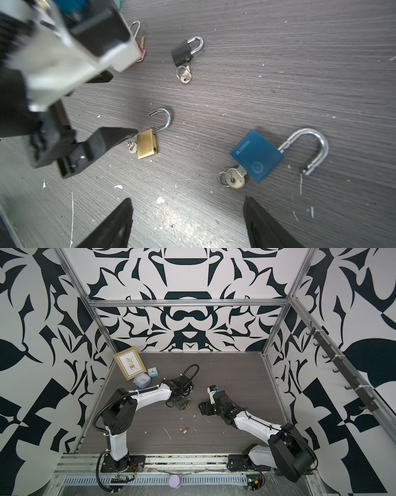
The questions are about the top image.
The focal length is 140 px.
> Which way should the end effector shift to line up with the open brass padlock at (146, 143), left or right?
Should be left.
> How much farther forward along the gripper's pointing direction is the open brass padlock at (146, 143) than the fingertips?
10.3 centimeters or so.
